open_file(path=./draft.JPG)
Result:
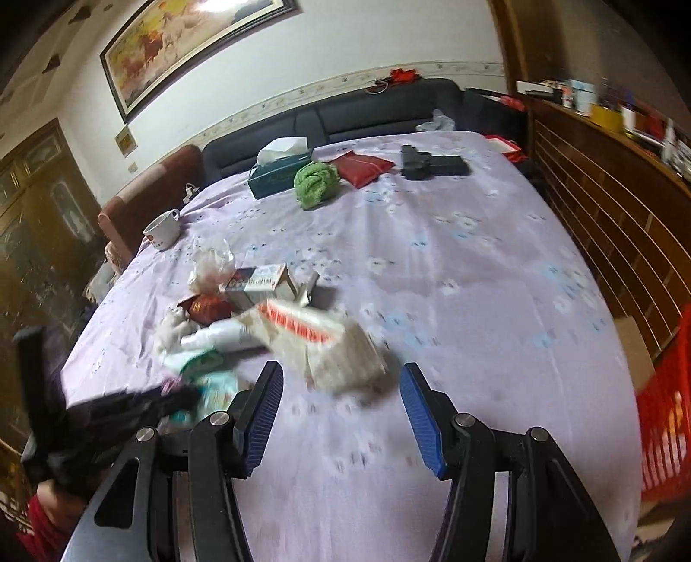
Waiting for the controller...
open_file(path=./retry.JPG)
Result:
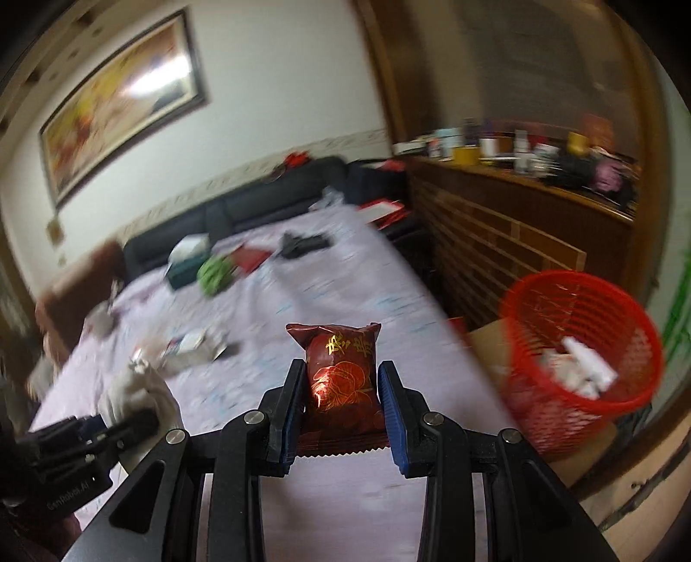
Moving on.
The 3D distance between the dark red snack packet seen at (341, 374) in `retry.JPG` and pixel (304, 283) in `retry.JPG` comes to three hundred forty-nine millimetres.
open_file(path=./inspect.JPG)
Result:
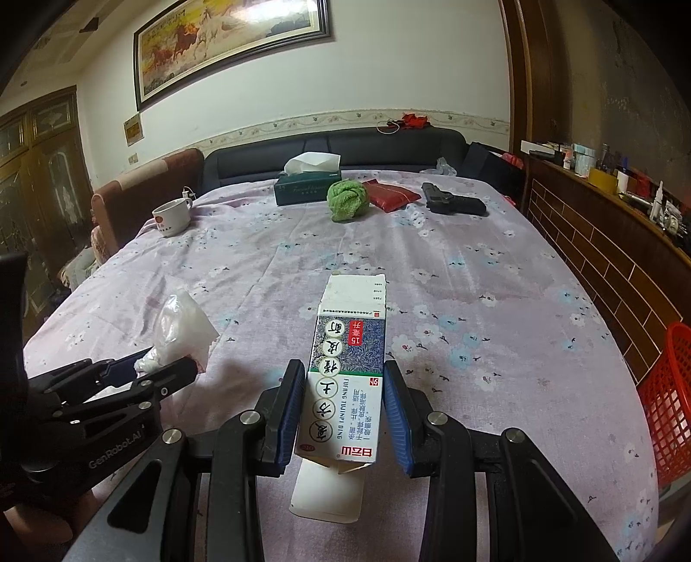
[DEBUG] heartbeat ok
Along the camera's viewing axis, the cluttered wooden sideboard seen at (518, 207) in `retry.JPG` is five hundred two millimetres out.
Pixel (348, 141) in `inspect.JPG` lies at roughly one thousand three hundred fifty-two millimetres from the camera.
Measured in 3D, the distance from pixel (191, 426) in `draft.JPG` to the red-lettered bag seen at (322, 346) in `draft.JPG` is one hundred thirty-nine millimetres.
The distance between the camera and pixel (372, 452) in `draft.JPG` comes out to one hundred fifty-six millimetres.
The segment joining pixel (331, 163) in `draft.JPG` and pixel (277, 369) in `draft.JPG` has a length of five hundred nine millimetres.
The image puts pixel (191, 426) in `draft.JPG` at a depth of one hundred eighty-one millimetres.
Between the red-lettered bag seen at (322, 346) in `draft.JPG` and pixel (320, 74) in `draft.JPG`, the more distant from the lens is pixel (320, 74) in `draft.JPG`.
